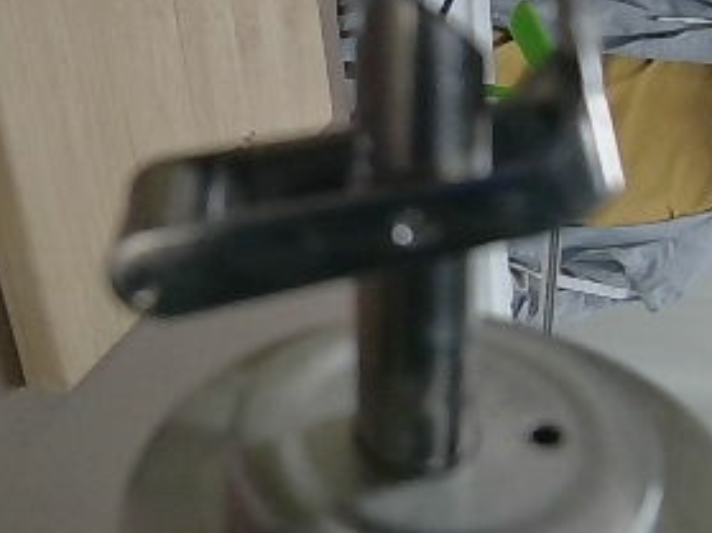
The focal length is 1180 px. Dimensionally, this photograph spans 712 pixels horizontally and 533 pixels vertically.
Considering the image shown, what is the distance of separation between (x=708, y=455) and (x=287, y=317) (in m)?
0.405

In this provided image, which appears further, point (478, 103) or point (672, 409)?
point (672, 409)

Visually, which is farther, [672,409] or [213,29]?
[213,29]

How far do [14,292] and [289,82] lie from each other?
0.633 feet

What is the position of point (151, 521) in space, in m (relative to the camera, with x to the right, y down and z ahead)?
(-0.029, 0.035, 0.167)

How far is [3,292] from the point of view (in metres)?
0.364

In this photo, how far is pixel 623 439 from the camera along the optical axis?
0.167 m

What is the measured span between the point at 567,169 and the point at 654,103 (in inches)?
57.70

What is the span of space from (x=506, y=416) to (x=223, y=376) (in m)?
0.045

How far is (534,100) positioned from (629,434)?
0.048 m

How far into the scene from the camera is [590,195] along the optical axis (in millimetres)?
154

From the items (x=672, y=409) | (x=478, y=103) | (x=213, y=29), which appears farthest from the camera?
(x=213, y=29)

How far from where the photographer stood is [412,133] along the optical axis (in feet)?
0.484

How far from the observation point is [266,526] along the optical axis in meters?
0.153

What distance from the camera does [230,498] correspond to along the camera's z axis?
0.162 metres

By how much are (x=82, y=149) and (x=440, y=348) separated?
0.806ft

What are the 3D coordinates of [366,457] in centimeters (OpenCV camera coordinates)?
(0.1, 2.5, 16.1)

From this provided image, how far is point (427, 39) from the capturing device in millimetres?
144

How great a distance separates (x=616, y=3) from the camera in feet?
4.926

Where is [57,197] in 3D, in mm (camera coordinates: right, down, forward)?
(-93, -21, 363)

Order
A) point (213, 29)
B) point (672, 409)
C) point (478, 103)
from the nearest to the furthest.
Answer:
point (478, 103)
point (672, 409)
point (213, 29)

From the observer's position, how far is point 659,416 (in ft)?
0.577
